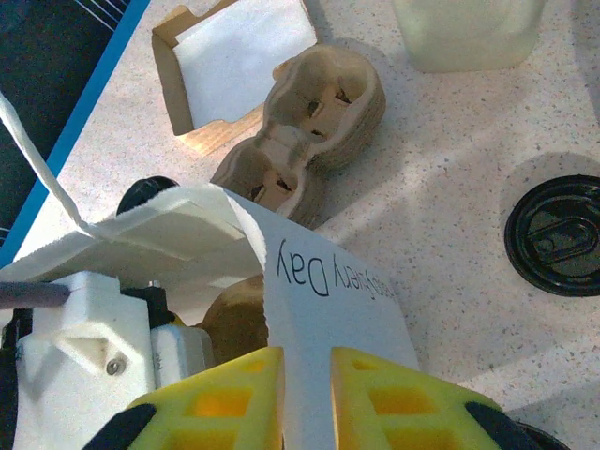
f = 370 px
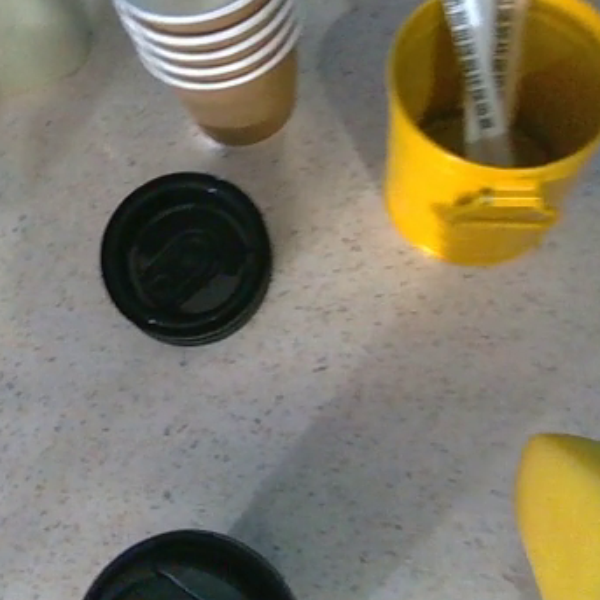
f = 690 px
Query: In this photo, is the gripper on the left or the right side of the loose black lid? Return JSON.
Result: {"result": "right"}
